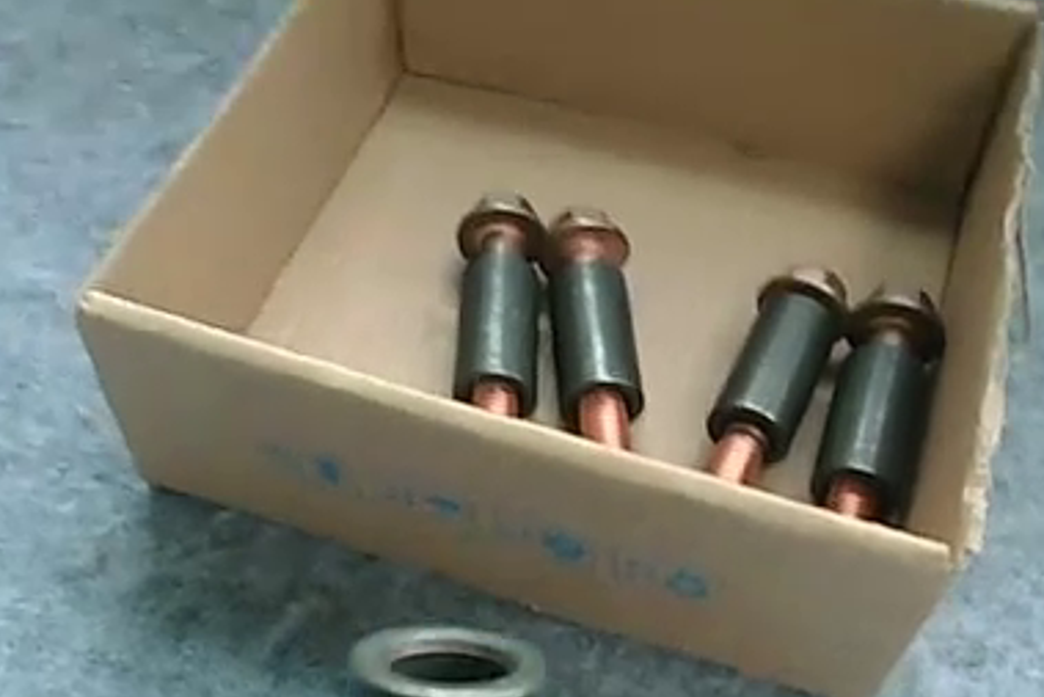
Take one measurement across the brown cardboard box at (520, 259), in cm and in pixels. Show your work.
Physical span ≈ 15.7 cm
Endpoints: (167, 180), (1003, 368)
Apparent span = √((1003 − 167)² + (368 − 180)²) = 857 px
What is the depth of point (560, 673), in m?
0.23
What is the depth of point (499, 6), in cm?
30.8
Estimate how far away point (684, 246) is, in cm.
29.7
